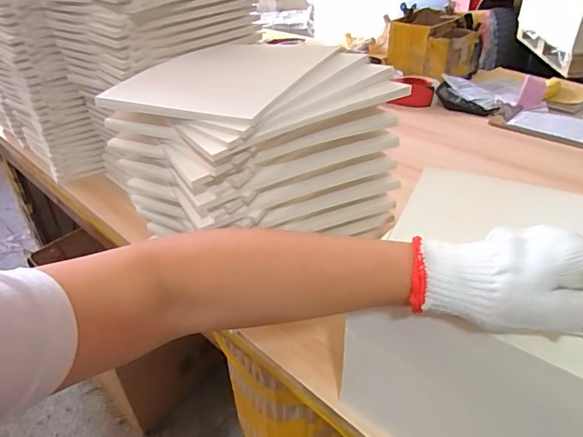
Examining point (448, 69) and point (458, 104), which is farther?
point (448, 69)

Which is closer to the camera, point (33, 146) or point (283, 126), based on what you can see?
point (283, 126)

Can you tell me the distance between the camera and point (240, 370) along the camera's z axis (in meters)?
0.713

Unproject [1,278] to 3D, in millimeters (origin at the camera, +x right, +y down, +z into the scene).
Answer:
(-171, 35, 259)

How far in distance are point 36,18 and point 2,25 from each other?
60mm

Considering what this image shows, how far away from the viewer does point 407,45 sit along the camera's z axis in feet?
4.219

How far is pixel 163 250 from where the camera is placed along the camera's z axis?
32.2 cm

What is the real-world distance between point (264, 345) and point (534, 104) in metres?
0.935

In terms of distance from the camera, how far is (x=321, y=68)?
0.522m

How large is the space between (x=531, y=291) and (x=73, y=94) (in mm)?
802

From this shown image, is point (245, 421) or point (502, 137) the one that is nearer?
point (245, 421)

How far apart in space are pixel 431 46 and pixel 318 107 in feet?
3.084

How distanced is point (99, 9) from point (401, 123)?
2.224ft

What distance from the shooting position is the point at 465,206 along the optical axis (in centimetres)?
45.3

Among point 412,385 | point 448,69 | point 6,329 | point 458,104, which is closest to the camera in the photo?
point 6,329

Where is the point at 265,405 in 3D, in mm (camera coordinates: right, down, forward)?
(-41, 297, 699)

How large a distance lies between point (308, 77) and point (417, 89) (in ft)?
2.457

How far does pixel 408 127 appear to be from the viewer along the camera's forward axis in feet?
3.341

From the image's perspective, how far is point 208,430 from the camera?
127.3cm

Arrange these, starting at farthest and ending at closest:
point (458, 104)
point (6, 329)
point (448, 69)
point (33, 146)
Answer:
point (448, 69)
point (458, 104)
point (33, 146)
point (6, 329)

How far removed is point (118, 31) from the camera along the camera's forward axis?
60.7 cm

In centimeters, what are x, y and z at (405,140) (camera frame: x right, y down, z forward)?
(24.3, -16.5, 95.4)

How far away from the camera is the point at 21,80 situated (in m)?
0.769
